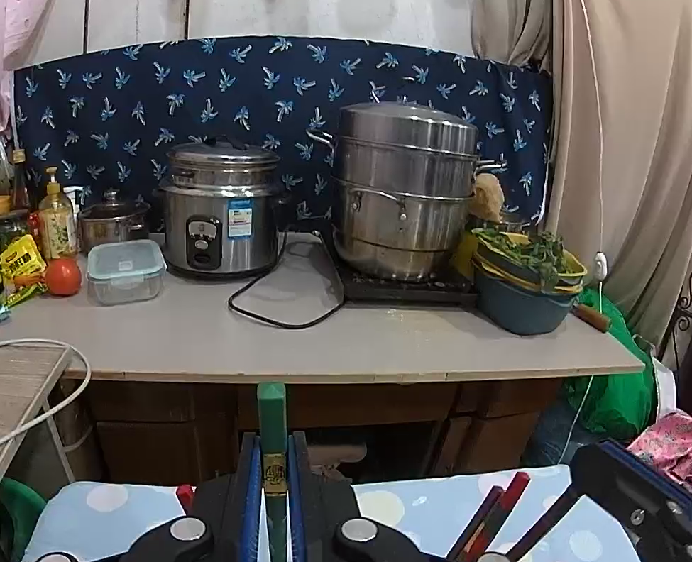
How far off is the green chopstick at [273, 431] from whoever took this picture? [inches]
Roughly 4.1 inches.

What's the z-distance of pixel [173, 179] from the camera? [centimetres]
The camera is 79.0 centimetres from pixel [173, 179].

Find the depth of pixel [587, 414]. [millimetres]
Somewhere near 908 millimetres.

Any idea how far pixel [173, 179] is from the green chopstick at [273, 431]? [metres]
It comes to 0.791 metres.

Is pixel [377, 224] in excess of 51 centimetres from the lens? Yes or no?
yes

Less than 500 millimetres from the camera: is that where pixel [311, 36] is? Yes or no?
no

